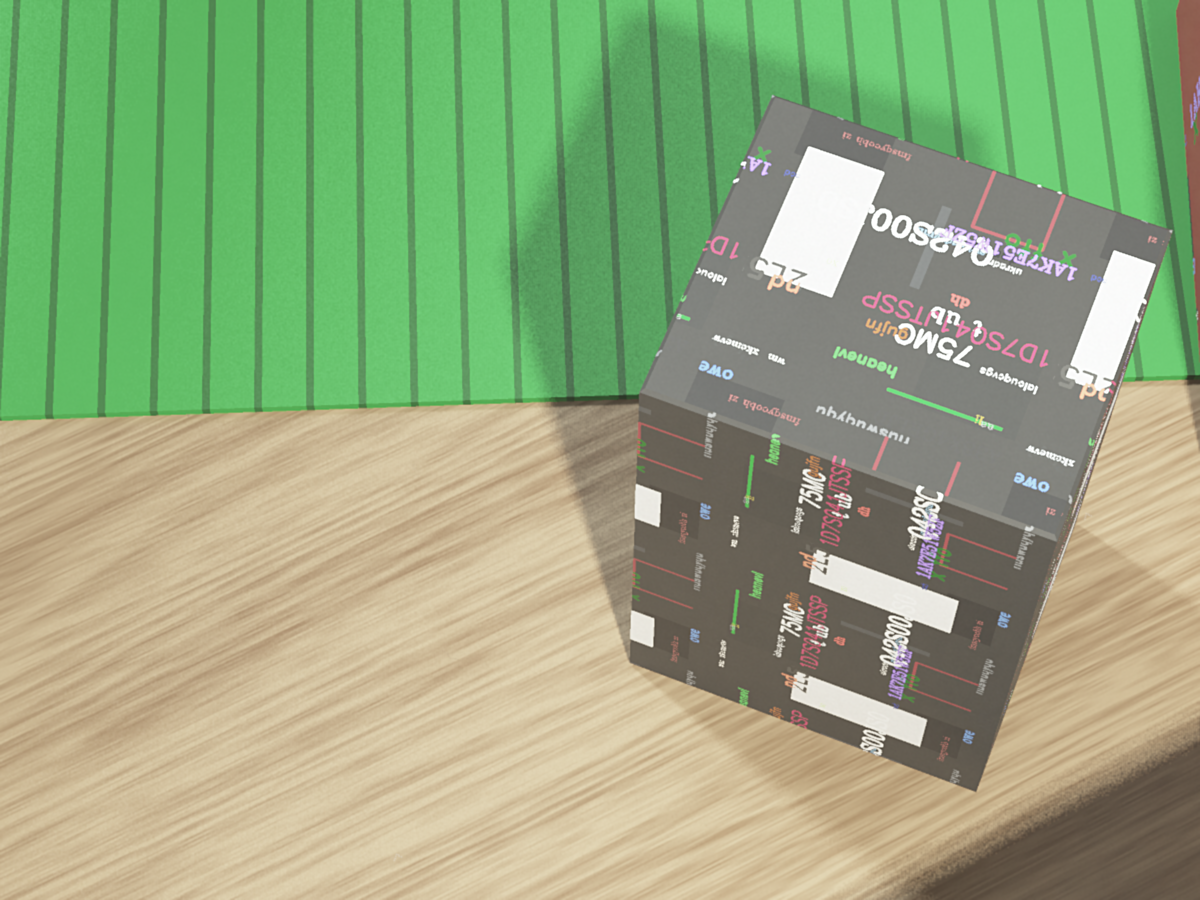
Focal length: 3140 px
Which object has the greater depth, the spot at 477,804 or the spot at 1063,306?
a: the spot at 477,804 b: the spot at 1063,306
a
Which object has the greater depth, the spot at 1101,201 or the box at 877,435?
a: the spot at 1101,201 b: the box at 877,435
a
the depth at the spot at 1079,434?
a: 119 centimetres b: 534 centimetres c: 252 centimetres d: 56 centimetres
d
